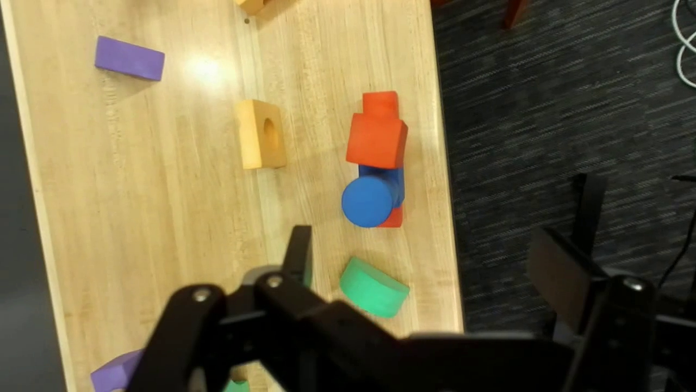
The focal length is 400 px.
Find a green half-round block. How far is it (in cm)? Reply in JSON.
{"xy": [371, 287], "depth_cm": 46.0}
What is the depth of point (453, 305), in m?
0.479
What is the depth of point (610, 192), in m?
1.322
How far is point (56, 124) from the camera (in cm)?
57.5
